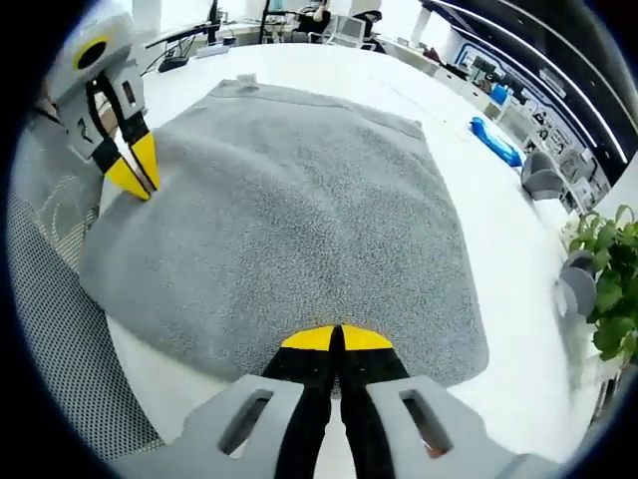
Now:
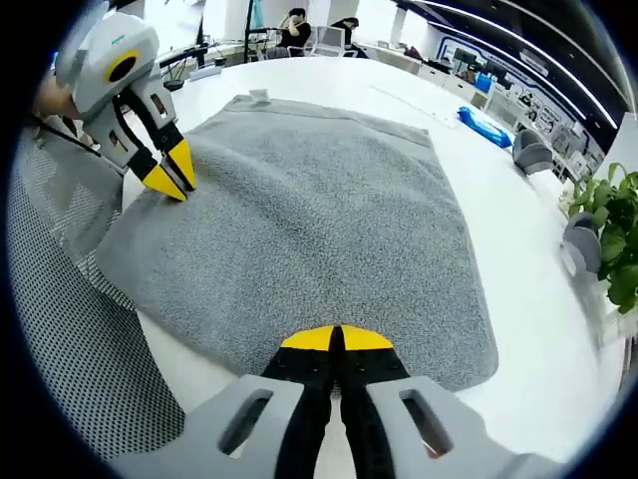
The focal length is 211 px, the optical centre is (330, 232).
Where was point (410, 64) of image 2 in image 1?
[427, 65]
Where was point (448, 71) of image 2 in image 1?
[465, 77]
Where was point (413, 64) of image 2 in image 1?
[430, 65]
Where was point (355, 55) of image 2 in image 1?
[372, 48]
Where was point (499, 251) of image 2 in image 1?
[493, 291]
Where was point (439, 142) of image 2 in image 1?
[446, 153]
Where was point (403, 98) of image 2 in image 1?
[414, 99]
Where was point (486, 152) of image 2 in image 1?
[495, 170]
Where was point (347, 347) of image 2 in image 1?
on the gripper
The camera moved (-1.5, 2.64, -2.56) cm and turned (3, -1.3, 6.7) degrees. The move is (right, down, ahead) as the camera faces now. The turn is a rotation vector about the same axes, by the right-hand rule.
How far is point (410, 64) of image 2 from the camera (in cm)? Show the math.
Match in image 1: (427, 65)
Lens distortion: too large to triangulate
Depth by eye ~ 213.6 cm
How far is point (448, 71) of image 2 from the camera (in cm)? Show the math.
Match in image 1: (465, 77)
Lens distortion: too large to triangulate
Depth by eye ~ 184.3 cm
